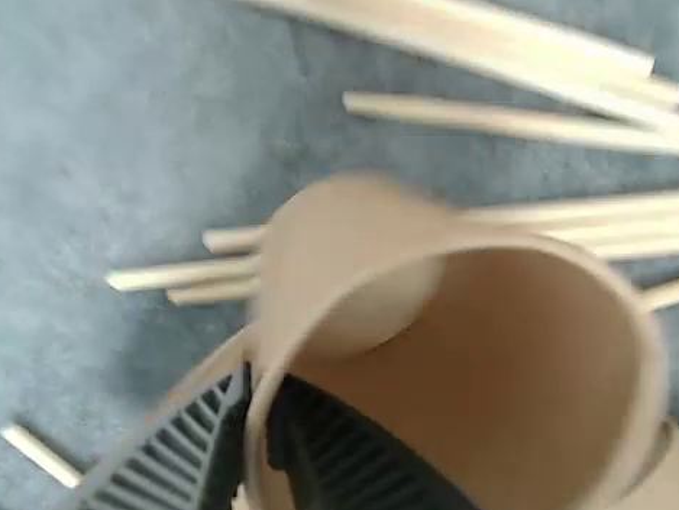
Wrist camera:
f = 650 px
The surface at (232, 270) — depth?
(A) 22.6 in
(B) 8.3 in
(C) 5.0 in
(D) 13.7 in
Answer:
(B)
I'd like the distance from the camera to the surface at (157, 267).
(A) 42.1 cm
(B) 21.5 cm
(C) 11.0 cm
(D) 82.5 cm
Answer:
(B)
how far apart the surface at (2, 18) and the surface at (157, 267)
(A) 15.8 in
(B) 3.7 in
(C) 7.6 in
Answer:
(B)
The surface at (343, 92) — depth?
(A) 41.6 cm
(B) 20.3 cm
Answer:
(B)
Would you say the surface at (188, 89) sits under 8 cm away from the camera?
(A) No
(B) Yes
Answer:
(A)
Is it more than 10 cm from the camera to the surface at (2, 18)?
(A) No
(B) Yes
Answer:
(B)
